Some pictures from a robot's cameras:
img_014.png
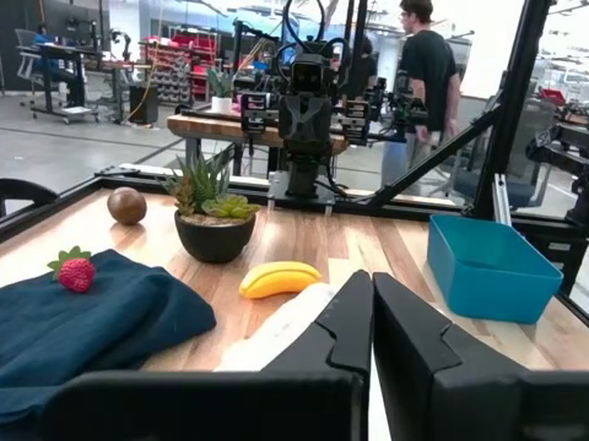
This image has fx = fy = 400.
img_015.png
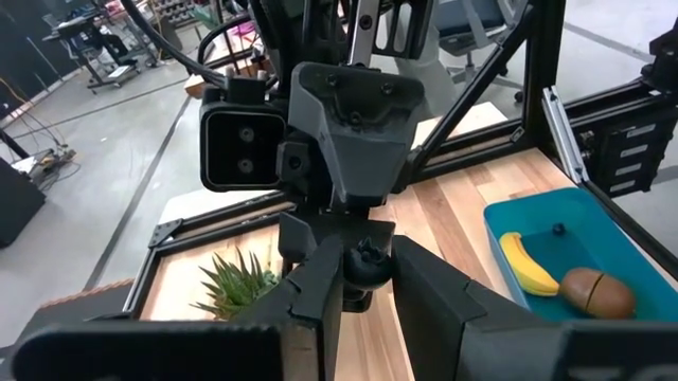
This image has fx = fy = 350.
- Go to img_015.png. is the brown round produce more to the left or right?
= right
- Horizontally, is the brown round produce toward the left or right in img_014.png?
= left
